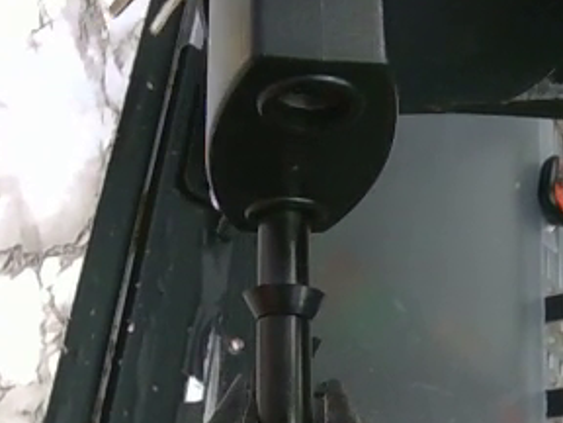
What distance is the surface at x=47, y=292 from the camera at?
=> Its depth is about 40 centimeters.
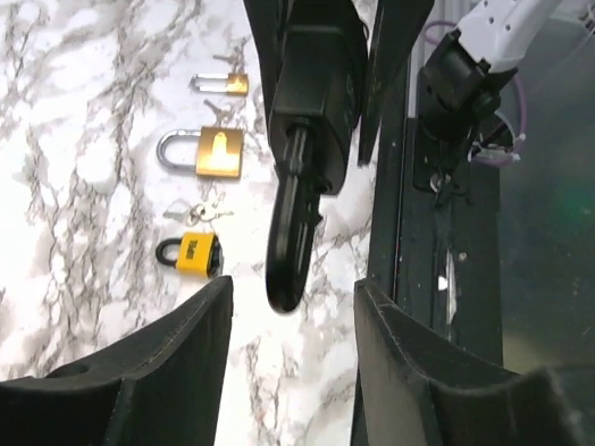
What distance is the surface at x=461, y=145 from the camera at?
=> Its depth is about 57 centimeters.
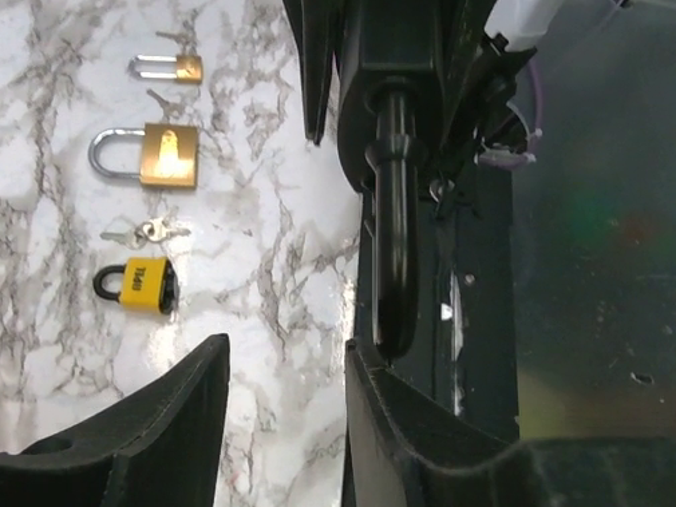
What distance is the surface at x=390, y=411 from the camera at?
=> Its depth is about 9 centimeters.
